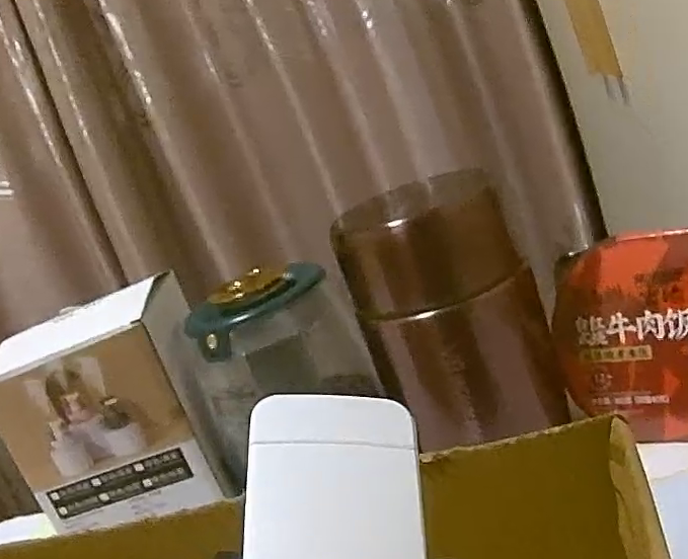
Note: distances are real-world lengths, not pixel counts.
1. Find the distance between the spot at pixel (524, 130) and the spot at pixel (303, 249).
46.6 cm
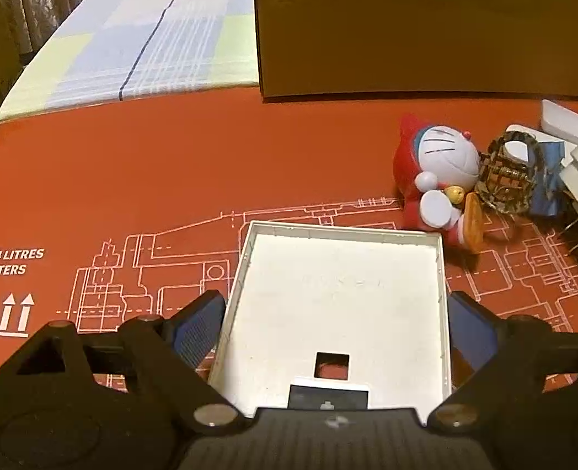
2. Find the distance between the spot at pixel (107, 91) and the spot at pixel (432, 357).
30.3 cm
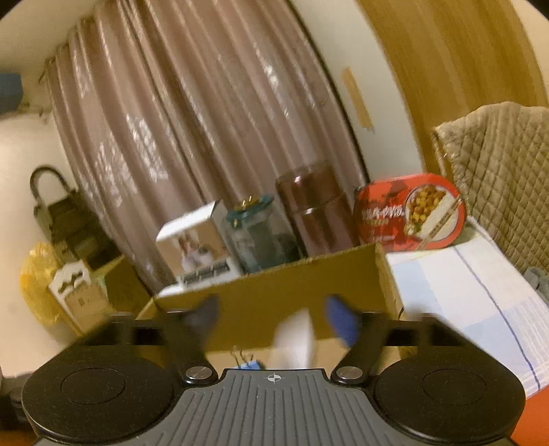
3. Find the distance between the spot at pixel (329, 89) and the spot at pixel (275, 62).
30.8 cm
